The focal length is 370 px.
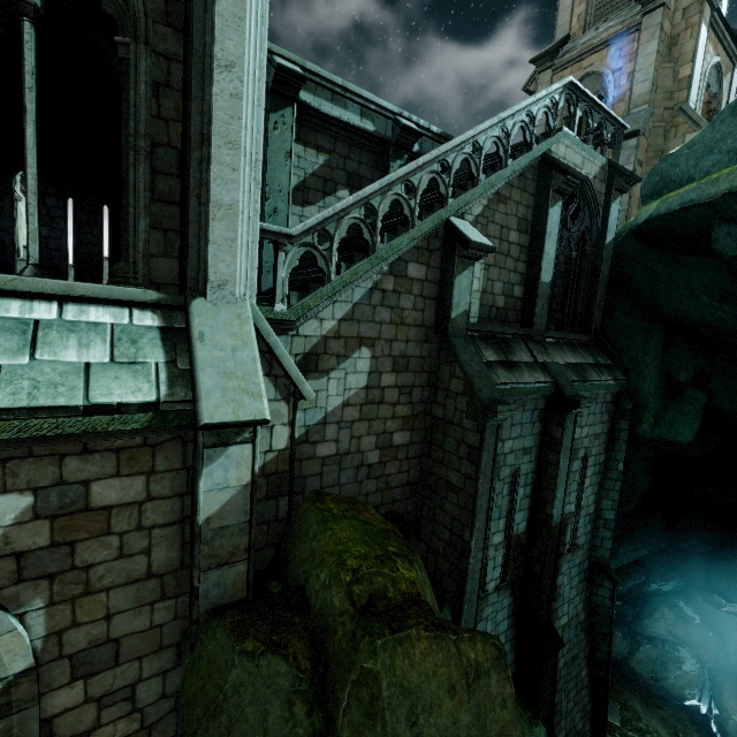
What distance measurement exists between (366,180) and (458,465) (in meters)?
7.51

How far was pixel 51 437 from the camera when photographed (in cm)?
362

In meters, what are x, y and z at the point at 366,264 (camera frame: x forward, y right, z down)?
(6.88, -0.03, -1.95)

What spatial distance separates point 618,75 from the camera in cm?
1443

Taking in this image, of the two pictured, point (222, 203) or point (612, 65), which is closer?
point (222, 203)

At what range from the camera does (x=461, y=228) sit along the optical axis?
765cm

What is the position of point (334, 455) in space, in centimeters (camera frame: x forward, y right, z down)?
(730, -67, 172)

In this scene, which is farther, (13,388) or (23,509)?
(23,509)

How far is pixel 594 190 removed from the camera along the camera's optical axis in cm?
1084

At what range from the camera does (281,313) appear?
6.09 meters

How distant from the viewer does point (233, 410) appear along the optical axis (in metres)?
4.14

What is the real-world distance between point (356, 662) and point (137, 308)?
15.2 ft

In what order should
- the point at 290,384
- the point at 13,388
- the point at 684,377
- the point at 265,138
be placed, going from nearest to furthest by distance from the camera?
the point at 13,388 < the point at 290,384 < the point at 265,138 < the point at 684,377

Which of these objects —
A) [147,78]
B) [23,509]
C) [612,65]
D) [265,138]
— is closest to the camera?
[23,509]

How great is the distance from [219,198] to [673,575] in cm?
2382

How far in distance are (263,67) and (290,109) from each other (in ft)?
11.5

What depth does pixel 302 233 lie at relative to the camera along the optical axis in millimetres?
6172

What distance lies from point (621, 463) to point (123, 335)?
540 inches

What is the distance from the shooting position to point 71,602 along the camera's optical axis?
4.00 m

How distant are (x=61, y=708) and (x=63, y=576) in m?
1.56

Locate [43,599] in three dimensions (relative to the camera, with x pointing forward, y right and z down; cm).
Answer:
(386, -341, 242)

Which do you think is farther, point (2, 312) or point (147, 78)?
point (147, 78)

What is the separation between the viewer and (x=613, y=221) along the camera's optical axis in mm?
11352
